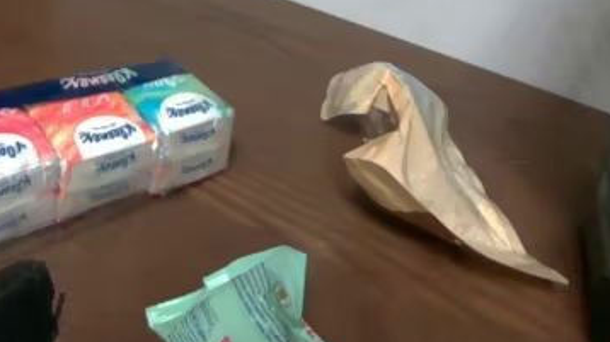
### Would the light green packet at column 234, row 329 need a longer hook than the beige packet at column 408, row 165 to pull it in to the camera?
No

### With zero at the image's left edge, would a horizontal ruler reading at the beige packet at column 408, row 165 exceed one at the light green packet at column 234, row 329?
Yes

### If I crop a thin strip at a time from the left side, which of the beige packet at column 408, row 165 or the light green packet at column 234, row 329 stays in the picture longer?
The beige packet

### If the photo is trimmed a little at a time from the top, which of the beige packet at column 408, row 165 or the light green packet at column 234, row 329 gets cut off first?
The beige packet

